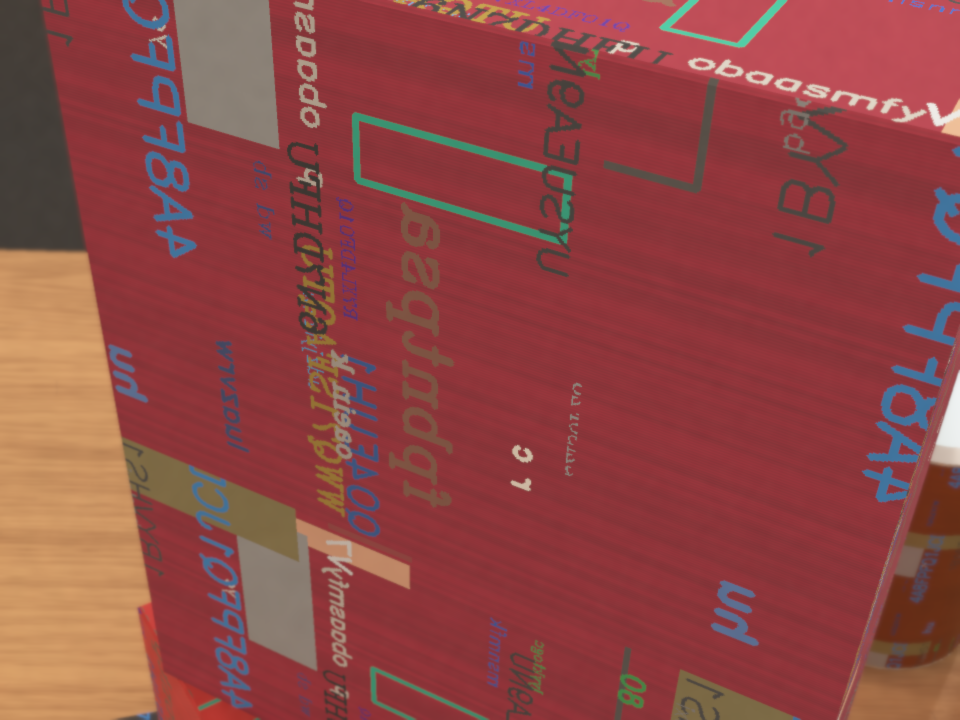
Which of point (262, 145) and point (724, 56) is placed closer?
point (724, 56)

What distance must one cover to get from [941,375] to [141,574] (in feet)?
1.27

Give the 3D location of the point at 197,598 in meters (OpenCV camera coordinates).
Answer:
(-0.071, 0.060, 0.325)

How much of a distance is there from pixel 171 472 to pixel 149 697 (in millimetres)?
195

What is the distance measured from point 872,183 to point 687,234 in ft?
0.10

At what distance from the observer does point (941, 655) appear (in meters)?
0.48

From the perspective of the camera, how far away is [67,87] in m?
0.25

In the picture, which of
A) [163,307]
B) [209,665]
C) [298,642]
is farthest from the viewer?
[209,665]

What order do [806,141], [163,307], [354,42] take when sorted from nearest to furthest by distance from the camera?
[806,141] → [354,42] → [163,307]

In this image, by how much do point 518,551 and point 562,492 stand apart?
0.070 feet

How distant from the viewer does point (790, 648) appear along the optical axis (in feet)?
0.77

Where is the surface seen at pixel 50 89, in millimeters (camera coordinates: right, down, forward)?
(-271, -171, 814)

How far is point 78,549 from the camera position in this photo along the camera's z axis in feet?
1.71

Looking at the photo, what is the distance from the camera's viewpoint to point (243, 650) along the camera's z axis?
328 mm

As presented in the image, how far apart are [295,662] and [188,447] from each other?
6.5 cm

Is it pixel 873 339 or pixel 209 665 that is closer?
pixel 873 339

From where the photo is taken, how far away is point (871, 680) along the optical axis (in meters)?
0.48

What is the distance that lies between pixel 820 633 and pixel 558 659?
6.1cm

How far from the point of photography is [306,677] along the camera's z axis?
321 millimetres

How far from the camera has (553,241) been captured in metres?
0.21

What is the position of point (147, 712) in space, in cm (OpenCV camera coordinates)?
(-11.9, 12.6, 45.9)

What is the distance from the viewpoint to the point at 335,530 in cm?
28.3

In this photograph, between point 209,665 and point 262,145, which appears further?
point 209,665
